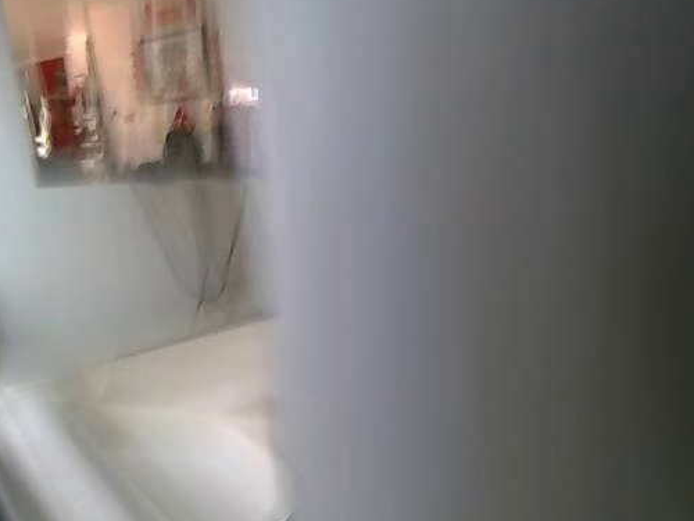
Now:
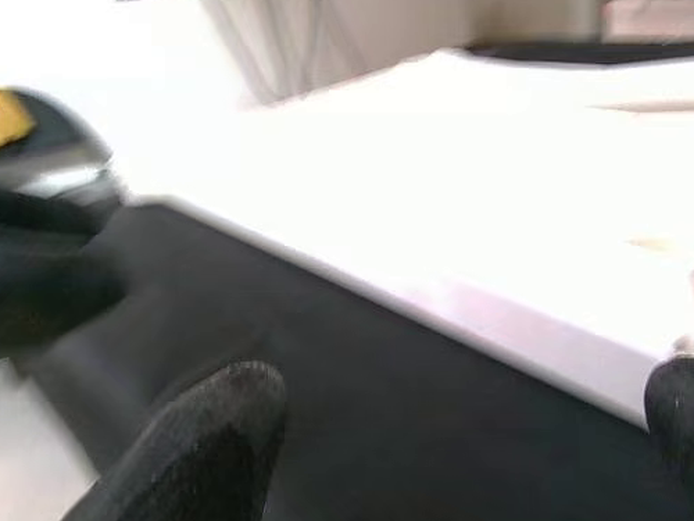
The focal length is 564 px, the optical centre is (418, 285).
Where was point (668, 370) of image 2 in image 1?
on the gripper
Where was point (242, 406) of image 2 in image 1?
on the gripper
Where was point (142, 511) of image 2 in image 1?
on the gripper
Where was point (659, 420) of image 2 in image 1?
on the gripper
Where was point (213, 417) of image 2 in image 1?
on the gripper
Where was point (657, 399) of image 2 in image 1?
on the gripper
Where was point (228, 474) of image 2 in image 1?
on the gripper
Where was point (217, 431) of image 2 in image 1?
on the gripper
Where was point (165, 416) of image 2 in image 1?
on the gripper
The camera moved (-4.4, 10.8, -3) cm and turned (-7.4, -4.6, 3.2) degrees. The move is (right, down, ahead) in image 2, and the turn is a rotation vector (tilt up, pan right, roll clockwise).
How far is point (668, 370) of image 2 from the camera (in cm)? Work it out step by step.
Same point in image 1: it moves with the camera, so can't triangulate
Depth ≈ 9.3 cm
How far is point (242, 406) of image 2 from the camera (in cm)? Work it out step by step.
Same point in image 1: it moves with the camera, so can't triangulate
Depth ≈ 8.2 cm
